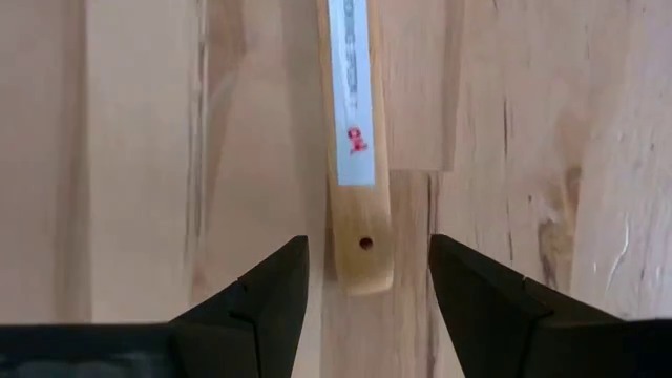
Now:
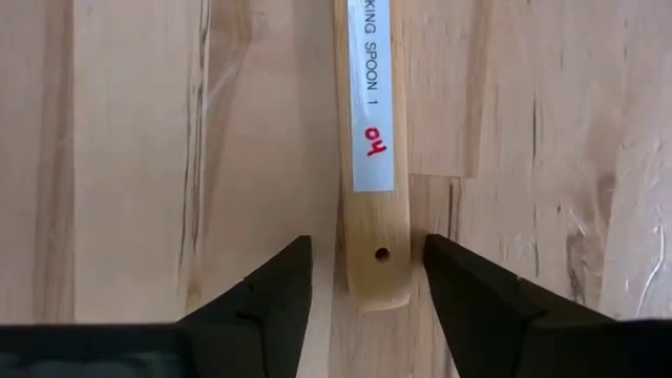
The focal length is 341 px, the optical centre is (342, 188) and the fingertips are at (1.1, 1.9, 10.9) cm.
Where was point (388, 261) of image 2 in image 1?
[371, 249]
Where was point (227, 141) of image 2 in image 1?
[225, 144]
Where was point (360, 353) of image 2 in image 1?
[349, 334]
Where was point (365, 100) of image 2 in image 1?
[347, 103]
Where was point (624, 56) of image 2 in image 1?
[586, 56]
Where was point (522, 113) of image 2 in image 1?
[494, 111]
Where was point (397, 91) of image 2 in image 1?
[376, 94]
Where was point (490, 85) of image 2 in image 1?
[464, 85]
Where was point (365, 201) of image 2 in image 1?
[349, 194]
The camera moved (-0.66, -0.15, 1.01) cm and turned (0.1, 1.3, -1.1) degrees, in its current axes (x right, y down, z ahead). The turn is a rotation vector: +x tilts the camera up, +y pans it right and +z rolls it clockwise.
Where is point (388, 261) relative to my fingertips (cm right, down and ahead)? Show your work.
Same point in image 1: (371, 249)
Lens distortion: small
Corrected for the turn = (371, 249) rotated by (-0.1, -1.3, 1.1) degrees = (362, 250)
Parallax in x = 362 - 388 = -26 px
Pixels from centre = 362 - 342 = 20 px
Depth = (focal length * move right - pixels from centre * move ahead) / parallax = (341 * (-0.66) - 20 * 1.01) / (-26) = (-225.06 - 20.2) / (-26) = -245.26 / (-26) = 9.4 cm
Right of the camera = (x - centre x) * depth / focal length = (388 - 342) * 9.4 / 341 = 1.3 cm
Down from the camera = (y - centre y) * depth / focal length = (261 - 188) * 9.4 / 341 = 2.0 cm
Offset = (right, down, depth) - fingertips = (1.3, 2.0, 9.4) - (1.1, 1.9, 10.9) = (0.2, 0.1, -1.5) cm
Between the fingers? yes
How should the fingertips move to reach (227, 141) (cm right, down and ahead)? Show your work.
Same point in image 1: (225, 144)
Lens distortion: small
Corrected for the turn = (225, 144) rotated by (-0.1, -1.3, 1.1) degrees = (217, 142)
Parallax in x = 217 - 227 = -10 px
Pixels from centre = 217 - 342 = -125 px
Depth = (focal length * move right - pixels from centre * move ahead) / parallax = (341 * (-0.66) - (-125) * 1.01) / (-10) = (-225.06 - (-126.25)) / (-10) = -98.81 / (-10) = 9.9 cm
Right of the camera = (x - centre x) * depth / focal length = (227 - 342) * 9.9 / 341 = -3.3 cm
Down from the camera = (y - centre y) * depth / focal length = (141 - 188) * 9.9 / 341 = -1.4 cm
Offset = (right, down, depth) - fingertips = (-3.3, -1.4, 9.9) - (1.1, 1.9, 10.9) = (-4.4, -3.3, -1.0) cm
Between the fingers? no
